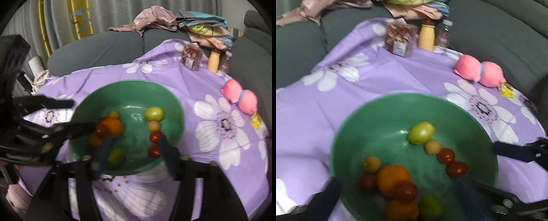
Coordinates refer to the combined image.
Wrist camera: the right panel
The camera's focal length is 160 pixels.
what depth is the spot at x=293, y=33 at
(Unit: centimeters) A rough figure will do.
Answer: 35 cm
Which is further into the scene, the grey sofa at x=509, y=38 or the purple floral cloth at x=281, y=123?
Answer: The grey sofa
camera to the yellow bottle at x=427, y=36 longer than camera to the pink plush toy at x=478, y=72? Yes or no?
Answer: Yes
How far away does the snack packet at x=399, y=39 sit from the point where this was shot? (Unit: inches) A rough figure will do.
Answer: 20 in
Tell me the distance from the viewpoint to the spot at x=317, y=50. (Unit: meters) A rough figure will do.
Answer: 0.43 m
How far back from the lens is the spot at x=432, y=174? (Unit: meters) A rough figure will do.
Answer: 0.22 m
